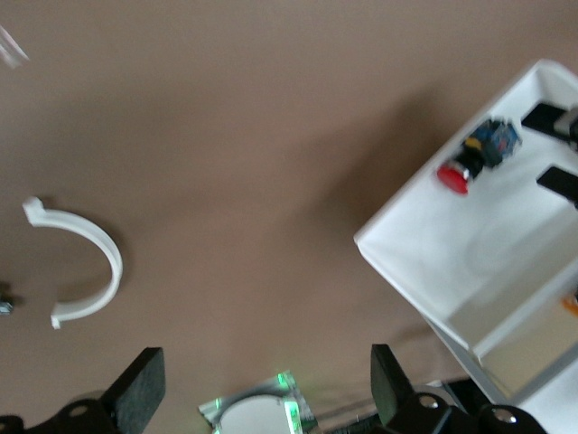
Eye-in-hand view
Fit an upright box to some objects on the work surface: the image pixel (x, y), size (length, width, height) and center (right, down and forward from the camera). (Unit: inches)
white curved plastic part: [36, 214]; [7.5, 3.9, 0.7]; [-11.0, 2.5, 18.5] in

